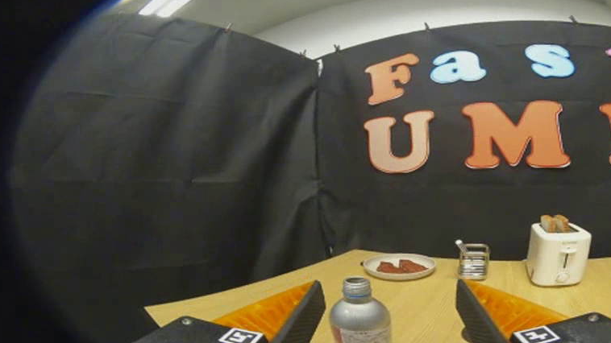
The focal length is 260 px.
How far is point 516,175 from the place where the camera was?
0.682 meters

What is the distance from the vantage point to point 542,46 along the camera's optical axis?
55.8 cm

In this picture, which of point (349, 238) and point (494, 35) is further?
point (349, 238)

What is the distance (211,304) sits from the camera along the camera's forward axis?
541 mm

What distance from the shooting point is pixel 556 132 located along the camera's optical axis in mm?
559

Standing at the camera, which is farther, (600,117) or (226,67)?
(226,67)

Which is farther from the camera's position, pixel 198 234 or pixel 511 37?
pixel 198 234

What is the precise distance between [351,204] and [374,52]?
901mm

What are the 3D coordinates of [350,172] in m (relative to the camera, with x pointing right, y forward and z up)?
(0.223, 1.315, -0.006)

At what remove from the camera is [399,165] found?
42.52 inches

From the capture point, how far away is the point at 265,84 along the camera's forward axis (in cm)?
129.8

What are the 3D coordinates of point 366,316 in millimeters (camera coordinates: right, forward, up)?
(58, 250, -187)

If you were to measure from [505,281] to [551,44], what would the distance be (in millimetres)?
962

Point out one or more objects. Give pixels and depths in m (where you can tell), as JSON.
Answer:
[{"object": "silver bottle", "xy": [360, 328], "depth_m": 0.245}, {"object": "small wire rack", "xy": [474, 261]}, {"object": "white toaster", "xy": [558, 253], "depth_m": 0.351}]

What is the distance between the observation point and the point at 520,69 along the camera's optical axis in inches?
25.41

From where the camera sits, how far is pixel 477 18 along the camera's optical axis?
0.785m

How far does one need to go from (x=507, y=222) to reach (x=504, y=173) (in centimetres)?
20.5

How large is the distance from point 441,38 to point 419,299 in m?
1.137
